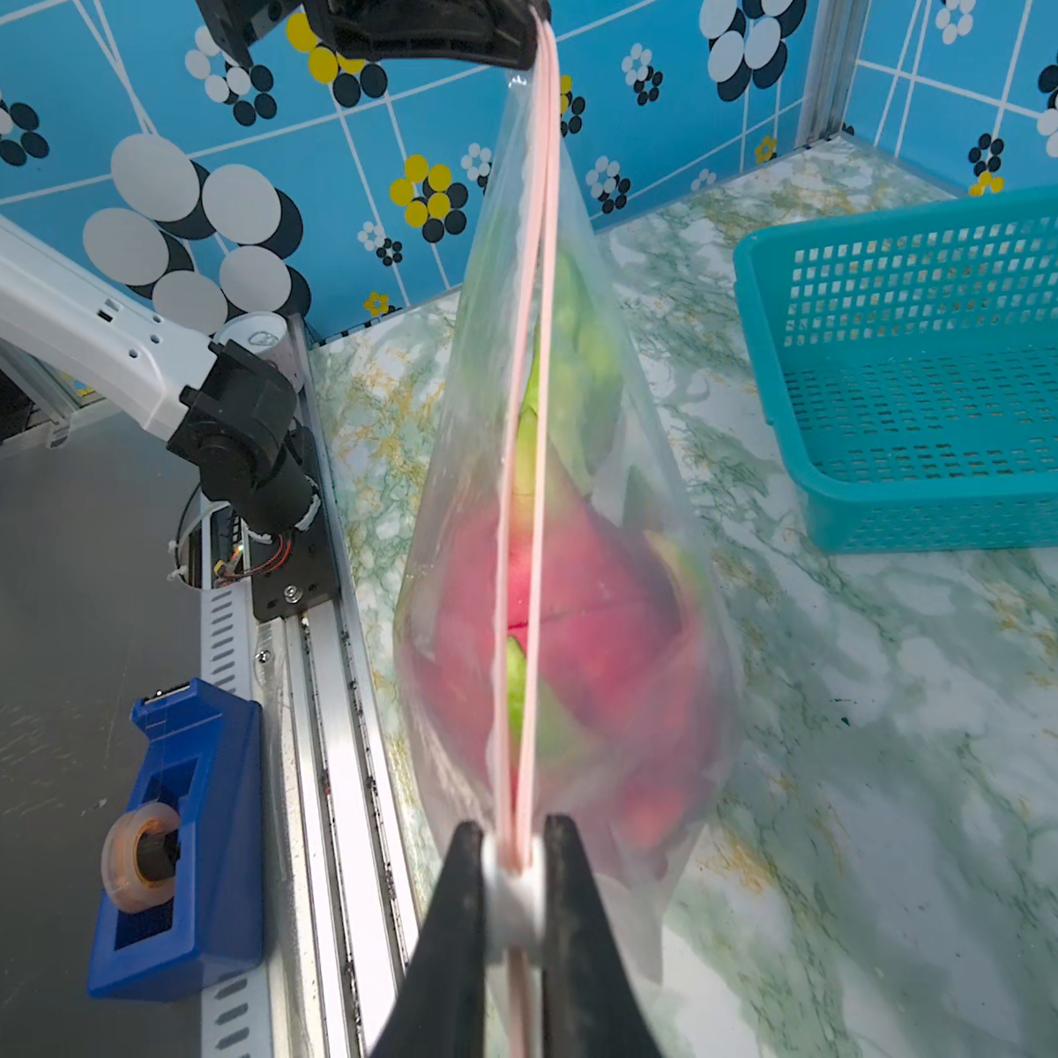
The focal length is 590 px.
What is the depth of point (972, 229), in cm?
45.3
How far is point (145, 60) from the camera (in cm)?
50.6
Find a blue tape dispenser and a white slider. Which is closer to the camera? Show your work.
Blue tape dispenser: pixel (188, 843), depth ≈ 31.2 cm
White slider: pixel (511, 893), depth ≈ 8.1 cm
Compare the depths: 8.1 < 31.2
Closer to the camera: white slider
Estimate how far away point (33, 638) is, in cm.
50.0
